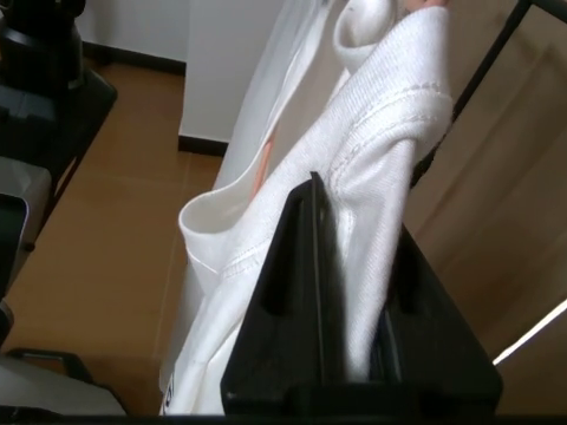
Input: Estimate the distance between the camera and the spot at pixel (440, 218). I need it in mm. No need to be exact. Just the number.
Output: 1133
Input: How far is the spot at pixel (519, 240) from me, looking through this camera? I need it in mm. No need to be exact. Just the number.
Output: 825
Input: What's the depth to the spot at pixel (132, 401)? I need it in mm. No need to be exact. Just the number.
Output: 1052
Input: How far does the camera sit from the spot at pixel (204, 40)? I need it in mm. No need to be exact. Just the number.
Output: 1627
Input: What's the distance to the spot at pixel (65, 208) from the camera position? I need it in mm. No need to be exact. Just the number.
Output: 1450
